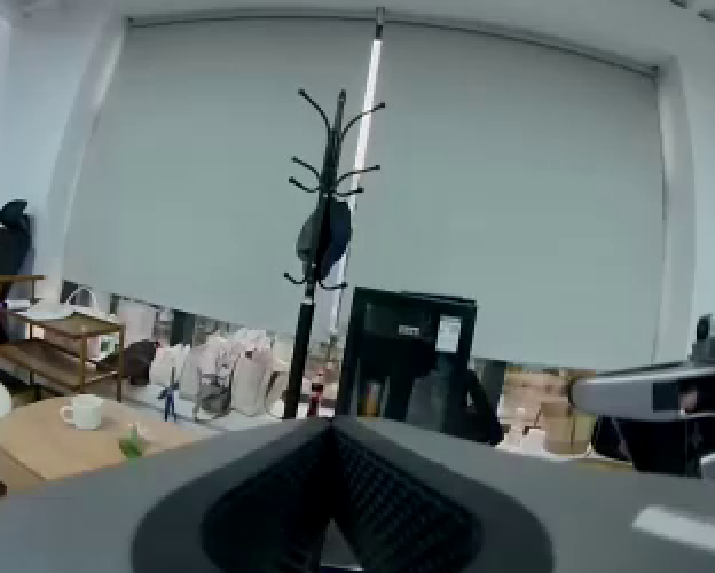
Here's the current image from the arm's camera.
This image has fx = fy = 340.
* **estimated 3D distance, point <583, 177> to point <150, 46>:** 2.77 metres.
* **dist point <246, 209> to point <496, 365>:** 1.50 metres.
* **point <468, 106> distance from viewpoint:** 1.66 metres.
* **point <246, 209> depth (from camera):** 1.69 metres.
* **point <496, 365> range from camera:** 1.69 metres.
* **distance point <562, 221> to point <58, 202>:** 2.87 metres.
